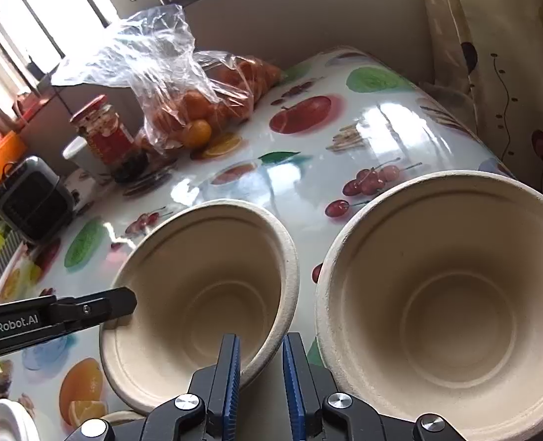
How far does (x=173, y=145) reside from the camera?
0.39 metres

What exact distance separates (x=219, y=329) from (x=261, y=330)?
0.03 meters

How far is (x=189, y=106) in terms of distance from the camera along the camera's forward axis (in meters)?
0.38

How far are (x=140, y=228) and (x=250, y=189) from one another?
135mm

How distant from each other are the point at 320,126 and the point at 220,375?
288 mm

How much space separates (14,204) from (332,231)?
481 millimetres

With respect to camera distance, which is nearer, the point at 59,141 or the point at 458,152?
the point at 458,152

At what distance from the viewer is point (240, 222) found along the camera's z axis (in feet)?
0.60

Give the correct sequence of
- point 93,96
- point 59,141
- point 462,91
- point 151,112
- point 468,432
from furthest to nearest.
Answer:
point 59,141 → point 93,96 → point 462,91 → point 151,112 → point 468,432

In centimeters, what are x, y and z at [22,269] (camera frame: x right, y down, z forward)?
(-44.4, 7.0, 40.7)

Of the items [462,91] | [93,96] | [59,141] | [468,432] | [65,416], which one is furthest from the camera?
[59,141]

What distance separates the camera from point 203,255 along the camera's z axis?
200 millimetres

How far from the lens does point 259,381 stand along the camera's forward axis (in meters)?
0.16

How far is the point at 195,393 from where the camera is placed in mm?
77

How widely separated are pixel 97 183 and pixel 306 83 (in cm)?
38.9

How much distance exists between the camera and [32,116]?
0.59 meters

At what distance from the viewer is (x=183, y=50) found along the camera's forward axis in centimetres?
40.2

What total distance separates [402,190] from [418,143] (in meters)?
0.12

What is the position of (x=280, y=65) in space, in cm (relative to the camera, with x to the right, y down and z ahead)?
(2.1, -30.7, 54.6)

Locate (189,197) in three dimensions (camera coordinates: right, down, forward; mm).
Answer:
(-88, -27, 321)

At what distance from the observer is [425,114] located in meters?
0.26

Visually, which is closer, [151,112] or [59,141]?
[151,112]

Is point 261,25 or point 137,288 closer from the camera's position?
point 137,288
